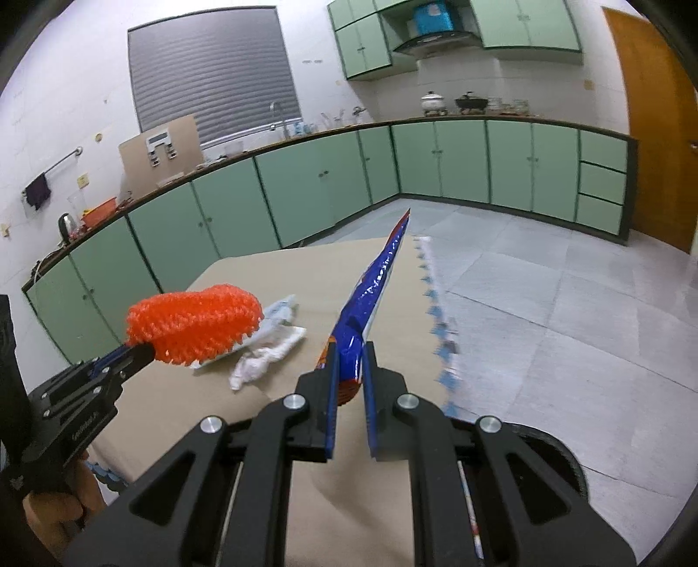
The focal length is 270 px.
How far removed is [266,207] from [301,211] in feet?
0.910

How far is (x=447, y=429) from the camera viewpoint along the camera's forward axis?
64 mm

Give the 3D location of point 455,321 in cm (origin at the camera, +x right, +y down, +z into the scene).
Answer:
(42.0, 14.4, 101.9)

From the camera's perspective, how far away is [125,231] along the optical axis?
107.5 cm

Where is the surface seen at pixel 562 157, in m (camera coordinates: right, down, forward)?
(1.424, -0.867, 1.220)

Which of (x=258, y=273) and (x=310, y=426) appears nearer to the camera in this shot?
(x=310, y=426)

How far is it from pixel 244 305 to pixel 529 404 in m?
0.844

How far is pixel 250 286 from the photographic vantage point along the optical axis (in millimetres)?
518

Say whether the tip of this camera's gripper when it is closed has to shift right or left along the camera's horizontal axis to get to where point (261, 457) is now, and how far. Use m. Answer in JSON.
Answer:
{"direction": "left", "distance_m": 0.024}

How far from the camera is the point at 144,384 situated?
0.321m

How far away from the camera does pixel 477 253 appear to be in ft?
4.607

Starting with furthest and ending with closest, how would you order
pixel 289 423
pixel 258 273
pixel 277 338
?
pixel 258 273 → pixel 277 338 → pixel 289 423

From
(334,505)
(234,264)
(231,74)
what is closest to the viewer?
(334,505)

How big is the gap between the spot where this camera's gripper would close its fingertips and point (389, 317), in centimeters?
23.3

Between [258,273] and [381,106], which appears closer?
[258,273]

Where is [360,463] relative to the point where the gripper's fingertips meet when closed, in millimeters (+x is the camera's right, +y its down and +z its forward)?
(8, 122, 71)

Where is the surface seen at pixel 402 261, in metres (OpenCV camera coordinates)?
(0.090, -0.042, 0.468)

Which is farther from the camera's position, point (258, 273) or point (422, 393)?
point (258, 273)

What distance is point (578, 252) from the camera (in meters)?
1.191

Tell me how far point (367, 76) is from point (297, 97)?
0.847 metres

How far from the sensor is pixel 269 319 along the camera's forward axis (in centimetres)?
34.1

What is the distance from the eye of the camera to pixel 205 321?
18.1 centimetres

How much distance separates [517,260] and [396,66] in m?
2.085

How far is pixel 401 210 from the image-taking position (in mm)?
2210

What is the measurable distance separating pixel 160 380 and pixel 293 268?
341 mm

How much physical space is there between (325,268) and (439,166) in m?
1.980

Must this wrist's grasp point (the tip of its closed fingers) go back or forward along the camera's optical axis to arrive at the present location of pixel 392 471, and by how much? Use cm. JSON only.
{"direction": "forward", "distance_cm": 6.0}
